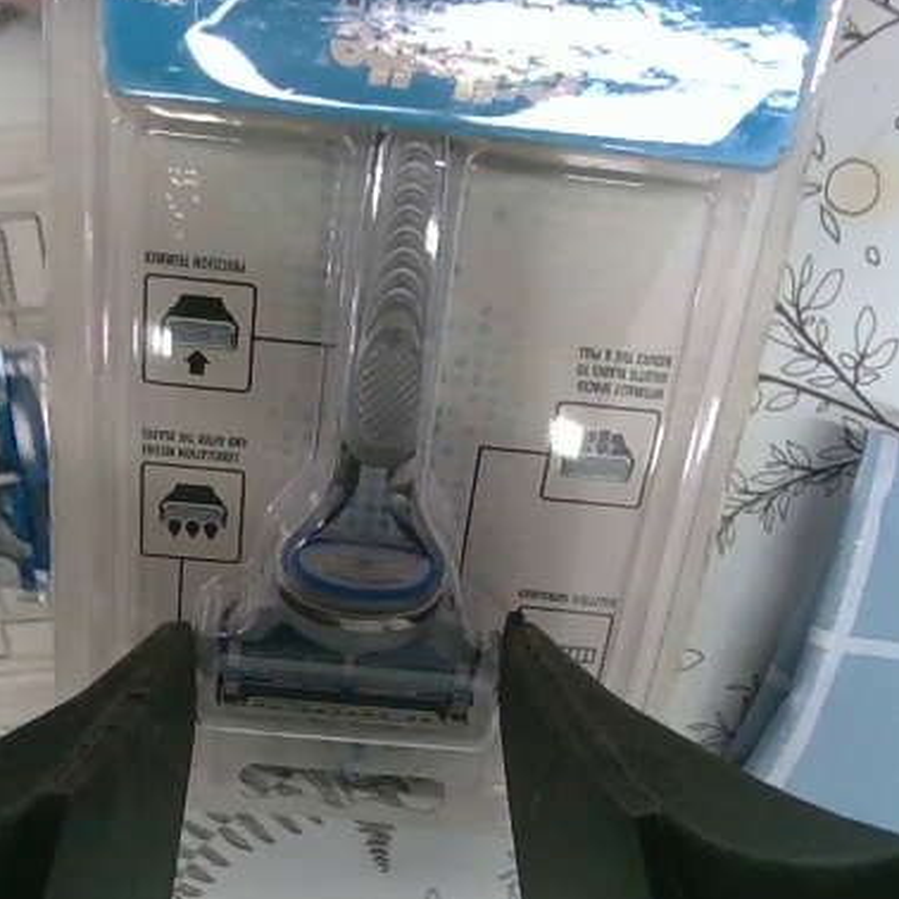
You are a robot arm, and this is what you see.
Left or right: which way must the jaws travel to line up with the blister pack seen at column 419, row 224? Answer: Relative to the end effector, the blister pack seen at column 419, row 224 falls on the right.
Distance from the jaw tips to the blister pack seen at column 419, row 224 along the approach axis? Answer: Moving straight along its axis, the tool tip reaches the level of the blister pack seen at column 419, row 224 after 4.3 cm.
